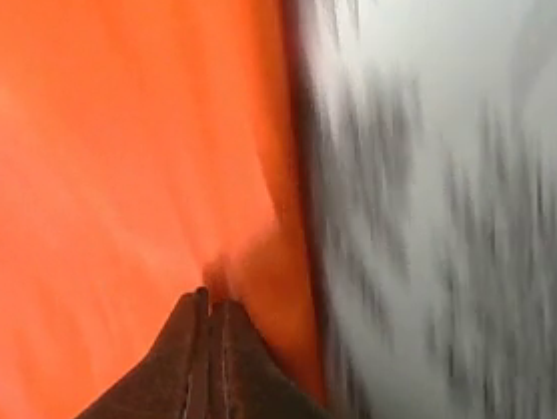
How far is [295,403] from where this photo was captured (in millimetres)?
93

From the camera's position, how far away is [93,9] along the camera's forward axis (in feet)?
0.443

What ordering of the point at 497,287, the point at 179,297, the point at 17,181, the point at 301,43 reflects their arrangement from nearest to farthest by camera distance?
the point at 497,287 < the point at 301,43 < the point at 179,297 < the point at 17,181

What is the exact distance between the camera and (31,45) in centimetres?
15.2

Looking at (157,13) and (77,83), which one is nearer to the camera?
(157,13)

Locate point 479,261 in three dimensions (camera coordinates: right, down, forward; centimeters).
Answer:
(2.2, 0.6, 8.9)

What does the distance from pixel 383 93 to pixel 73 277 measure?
0.357 feet

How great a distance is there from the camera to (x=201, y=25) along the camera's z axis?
0.119 meters

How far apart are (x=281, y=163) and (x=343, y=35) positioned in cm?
2.5

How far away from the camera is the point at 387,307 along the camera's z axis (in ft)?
0.353

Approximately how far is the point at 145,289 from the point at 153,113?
4.3 centimetres

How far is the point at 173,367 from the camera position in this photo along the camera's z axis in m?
0.104

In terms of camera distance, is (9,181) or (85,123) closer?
(85,123)

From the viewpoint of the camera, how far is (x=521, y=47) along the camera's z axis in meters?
0.075

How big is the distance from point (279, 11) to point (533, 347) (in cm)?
5.6

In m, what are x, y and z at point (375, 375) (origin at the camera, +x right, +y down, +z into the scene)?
(0.014, 0.024, 0.115)

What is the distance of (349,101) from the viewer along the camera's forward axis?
4.02 inches

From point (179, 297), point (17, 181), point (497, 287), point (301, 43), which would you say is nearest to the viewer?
point (497, 287)

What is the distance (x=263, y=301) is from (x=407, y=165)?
4.7 cm

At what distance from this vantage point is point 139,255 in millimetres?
158

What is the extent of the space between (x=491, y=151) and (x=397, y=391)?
0.139ft

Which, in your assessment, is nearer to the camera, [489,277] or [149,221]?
[489,277]

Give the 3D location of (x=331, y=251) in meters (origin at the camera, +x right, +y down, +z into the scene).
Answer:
(0.008, 0.006, 0.116)
